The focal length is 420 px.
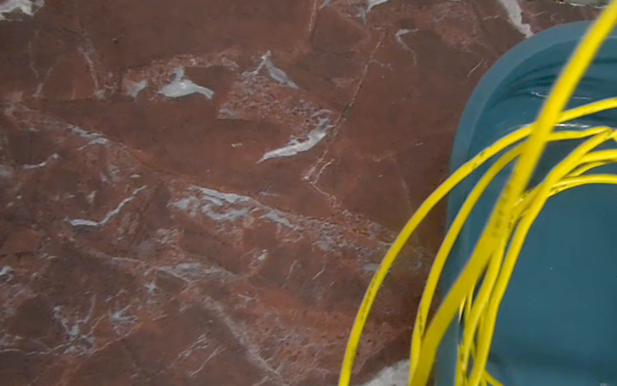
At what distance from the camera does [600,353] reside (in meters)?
0.16

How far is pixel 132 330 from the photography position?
0.21 m

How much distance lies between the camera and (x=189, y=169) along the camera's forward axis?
213mm

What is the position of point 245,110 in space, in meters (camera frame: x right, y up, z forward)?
(-0.027, 0.036, 0.211)

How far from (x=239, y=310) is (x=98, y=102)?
4.45 inches

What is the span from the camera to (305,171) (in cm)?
20.2

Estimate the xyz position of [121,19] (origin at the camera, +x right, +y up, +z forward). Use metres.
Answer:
(-0.086, 0.079, 0.228)

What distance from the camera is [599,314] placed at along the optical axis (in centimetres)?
16.4

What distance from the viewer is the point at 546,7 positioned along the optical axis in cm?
18.7

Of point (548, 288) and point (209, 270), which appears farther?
point (209, 270)

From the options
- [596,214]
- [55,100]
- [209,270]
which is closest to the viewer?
[596,214]

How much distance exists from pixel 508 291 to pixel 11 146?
23.4 cm

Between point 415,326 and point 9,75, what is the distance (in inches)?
8.57

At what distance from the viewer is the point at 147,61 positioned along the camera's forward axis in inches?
8.80

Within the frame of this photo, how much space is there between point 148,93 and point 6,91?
0.214ft

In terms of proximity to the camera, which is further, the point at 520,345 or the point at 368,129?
the point at 368,129

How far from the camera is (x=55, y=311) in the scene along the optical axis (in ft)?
0.71

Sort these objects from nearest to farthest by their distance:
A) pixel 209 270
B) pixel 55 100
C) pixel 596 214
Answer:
pixel 596 214 < pixel 209 270 < pixel 55 100

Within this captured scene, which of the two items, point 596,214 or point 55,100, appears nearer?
point 596,214

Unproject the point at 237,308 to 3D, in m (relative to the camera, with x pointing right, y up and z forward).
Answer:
(-0.029, -0.048, 0.202)

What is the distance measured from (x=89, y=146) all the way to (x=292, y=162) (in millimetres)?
94

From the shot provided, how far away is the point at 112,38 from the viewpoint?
8.97 inches

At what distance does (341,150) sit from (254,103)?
47 millimetres
